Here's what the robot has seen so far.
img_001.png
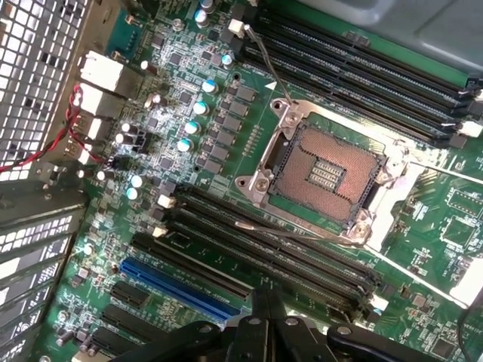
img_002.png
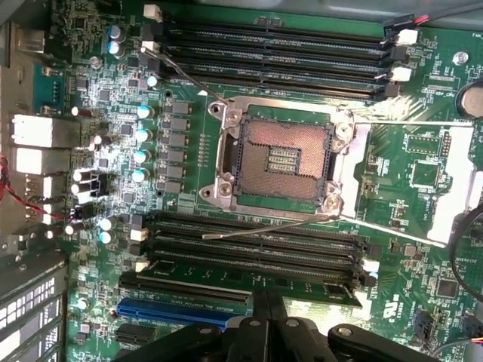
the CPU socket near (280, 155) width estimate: 0.059 m
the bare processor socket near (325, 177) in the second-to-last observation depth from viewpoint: 0.196 m
